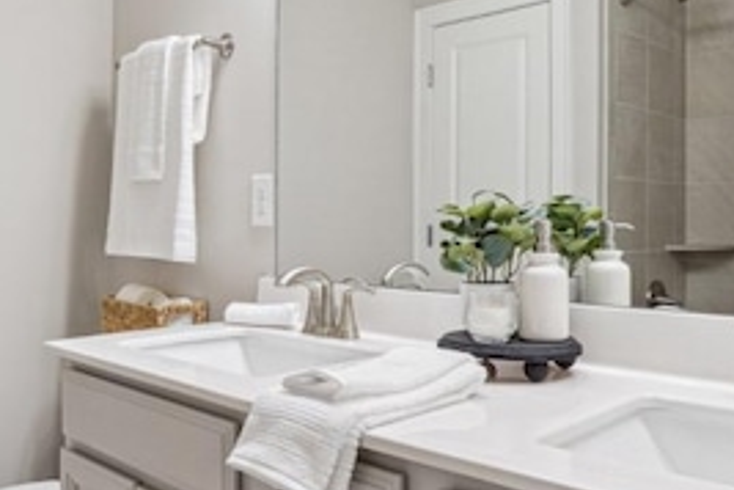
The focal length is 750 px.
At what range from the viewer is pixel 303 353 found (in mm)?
1517

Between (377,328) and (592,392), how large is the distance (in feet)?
2.00

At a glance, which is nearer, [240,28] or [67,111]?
[240,28]

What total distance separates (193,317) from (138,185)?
16.2 inches

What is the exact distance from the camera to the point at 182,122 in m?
1.92

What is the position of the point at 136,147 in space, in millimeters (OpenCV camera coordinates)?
(-644, -271, 2035)

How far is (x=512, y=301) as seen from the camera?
122cm

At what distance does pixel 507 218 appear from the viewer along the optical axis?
4.29ft

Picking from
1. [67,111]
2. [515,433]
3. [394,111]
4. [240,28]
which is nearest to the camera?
[515,433]

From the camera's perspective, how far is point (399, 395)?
95cm

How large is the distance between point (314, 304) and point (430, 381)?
2.06 ft

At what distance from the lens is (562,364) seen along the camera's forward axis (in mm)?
1188

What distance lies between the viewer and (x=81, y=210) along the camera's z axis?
90.4 inches

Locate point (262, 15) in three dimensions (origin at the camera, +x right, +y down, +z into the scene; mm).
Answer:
(-267, -576, 1850)

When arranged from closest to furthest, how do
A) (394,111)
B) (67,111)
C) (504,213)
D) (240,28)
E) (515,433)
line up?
(515,433) < (504,213) < (394,111) < (240,28) < (67,111)

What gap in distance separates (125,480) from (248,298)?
2.32ft

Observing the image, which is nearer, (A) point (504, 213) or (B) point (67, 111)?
(A) point (504, 213)

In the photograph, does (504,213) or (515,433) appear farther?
(504,213)

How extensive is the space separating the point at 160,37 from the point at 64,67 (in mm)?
339

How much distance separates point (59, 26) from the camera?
7.27ft

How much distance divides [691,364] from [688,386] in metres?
0.07

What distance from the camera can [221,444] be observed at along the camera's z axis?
3.51 feet

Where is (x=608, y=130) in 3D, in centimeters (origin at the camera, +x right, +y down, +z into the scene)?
(40, -19, 128)
